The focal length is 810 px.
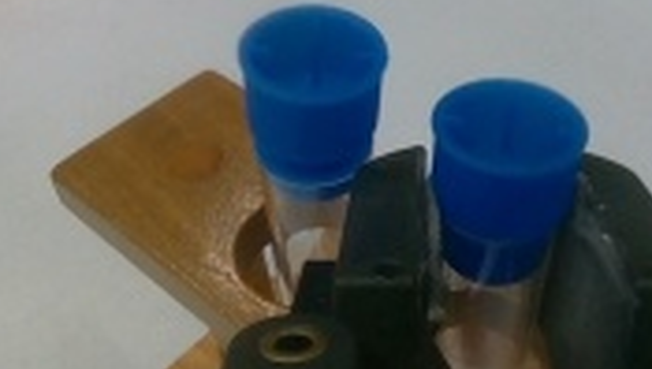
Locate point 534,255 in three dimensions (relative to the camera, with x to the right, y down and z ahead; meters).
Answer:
(0.020, 0.007, 0.077)

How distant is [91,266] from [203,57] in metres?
0.093

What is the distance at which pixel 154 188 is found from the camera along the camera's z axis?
133 millimetres

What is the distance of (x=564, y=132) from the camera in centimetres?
7.2

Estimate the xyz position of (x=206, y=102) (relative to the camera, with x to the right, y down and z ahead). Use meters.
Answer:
(-0.020, -0.014, 0.145)

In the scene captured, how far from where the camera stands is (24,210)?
9.93 inches

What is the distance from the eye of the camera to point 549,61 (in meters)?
0.272

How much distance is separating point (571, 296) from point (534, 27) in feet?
0.735

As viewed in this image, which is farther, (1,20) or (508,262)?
(1,20)

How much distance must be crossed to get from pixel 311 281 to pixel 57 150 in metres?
0.203

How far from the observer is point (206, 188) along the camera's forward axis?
0.430ft

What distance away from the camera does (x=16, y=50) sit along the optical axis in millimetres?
309

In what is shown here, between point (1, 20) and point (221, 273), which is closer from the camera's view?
point (221, 273)

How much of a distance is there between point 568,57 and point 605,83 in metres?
0.018

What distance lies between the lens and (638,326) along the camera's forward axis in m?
0.066

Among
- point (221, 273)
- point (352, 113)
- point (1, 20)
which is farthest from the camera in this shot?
point (1, 20)

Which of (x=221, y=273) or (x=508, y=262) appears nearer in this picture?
(x=508, y=262)

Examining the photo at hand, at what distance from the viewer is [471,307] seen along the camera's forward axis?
0.260 ft

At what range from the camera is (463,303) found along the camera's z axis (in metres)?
0.080

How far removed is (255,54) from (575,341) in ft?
0.134

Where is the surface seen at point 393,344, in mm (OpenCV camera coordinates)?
(6, 14, 72)

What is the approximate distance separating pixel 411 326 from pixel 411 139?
18.6 cm

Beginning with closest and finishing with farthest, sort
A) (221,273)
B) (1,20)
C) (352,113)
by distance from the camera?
(352,113), (221,273), (1,20)
